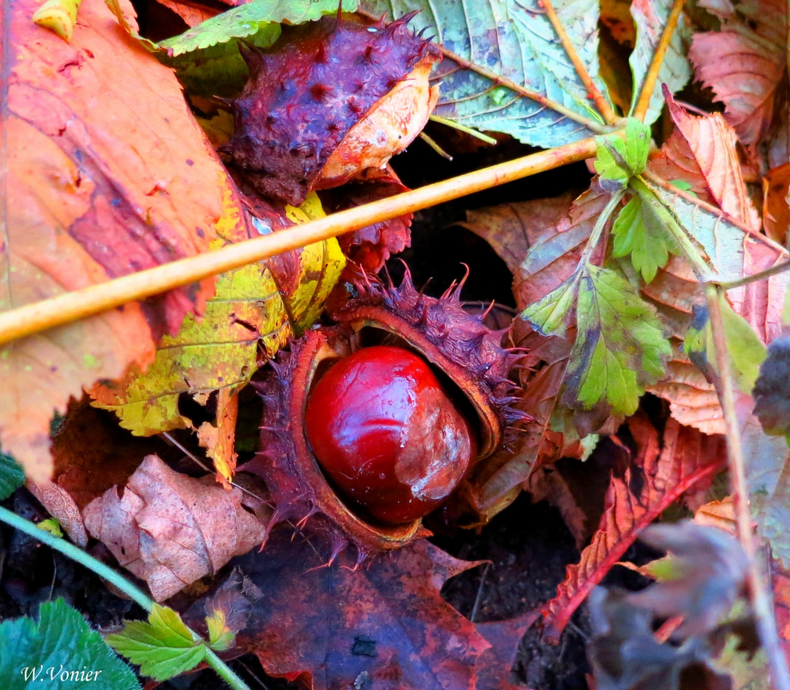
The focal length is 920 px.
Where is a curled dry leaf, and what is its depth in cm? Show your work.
Pixel: (230, 336)
Edges: (149, 433), (322, 210)
Apparent size = sqrt((322 - 149)^2 + (433 - 210)^2) = 282 px
Physical size ≈ 5.1 cm
Depth = focal length * physical size / apparent size = 920 * 5.1 / 282 = 16.6 cm
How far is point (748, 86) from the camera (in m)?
0.208
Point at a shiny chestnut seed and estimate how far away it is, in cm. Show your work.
Pixel: (387, 434)
Edges: (340, 360), (434, 506)
Apparent size = sqrt((434 - 340)^2 + (506 - 360)^2) = 174 px
Physical size ≈ 3.2 cm
Depth = focal length * physical size / apparent size = 920 * 3.2 / 174 = 16.9 cm
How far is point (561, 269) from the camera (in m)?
0.187
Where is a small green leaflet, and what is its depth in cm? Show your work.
Pixel: (605, 337)
Edges: (570, 277), (638, 400)
Apparent size = sqrt((638 - 570)^2 + (400 - 277)^2) = 141 px
Physical size ≈ 2.6 cm
Depth = focal length * physical size / apparent size = 920 * 2.6 / 141 = 17.0 cm
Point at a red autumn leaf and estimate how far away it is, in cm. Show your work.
Pixel: (366, 622)
Edges: (198, 600), (513, 648)
Apparent size = sqrt((513 - 198)^2 + (648 - 600)^2) = 319 px
Physical size ≈ 6.2 cm
Depth = focal length * physical size / apparent size = 920 * 6.2 / 319 = 17.9 cm
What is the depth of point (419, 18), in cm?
18.9
